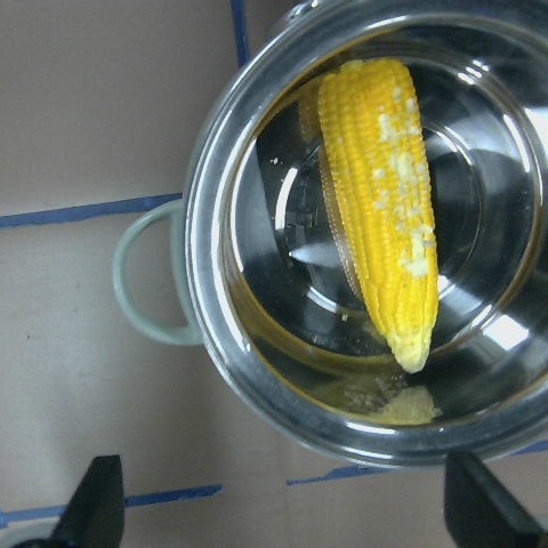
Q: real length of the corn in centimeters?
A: 17.2
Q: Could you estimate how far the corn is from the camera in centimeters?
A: 26.9
